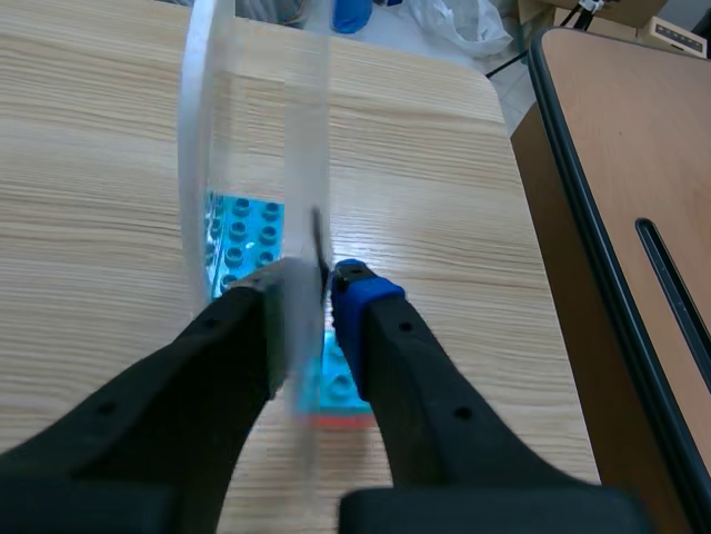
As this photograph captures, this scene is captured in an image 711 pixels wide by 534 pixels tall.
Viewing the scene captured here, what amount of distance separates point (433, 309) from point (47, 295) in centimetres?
20.6

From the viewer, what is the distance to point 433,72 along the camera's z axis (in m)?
0.382

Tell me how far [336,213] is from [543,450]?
0.598 ft

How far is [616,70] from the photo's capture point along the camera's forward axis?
0.457 m

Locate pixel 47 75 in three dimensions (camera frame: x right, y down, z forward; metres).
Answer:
(-0.207, -0.125, 0.282)

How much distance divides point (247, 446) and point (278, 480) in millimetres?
21

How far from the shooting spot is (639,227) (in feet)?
1.078

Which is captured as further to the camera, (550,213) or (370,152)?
(550,213)

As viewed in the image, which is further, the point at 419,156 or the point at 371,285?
the point at 419,156

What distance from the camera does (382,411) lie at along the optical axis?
92mm

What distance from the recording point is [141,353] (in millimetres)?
211

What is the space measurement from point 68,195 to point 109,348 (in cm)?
9.8

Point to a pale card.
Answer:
(306, 167)

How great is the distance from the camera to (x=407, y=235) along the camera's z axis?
0.937 ft

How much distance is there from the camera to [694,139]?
0.428 m

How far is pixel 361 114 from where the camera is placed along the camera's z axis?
13.16 inches

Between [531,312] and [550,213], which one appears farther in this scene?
[550,213]

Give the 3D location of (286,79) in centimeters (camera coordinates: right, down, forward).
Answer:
(-5.8, -14.3, 33.3)
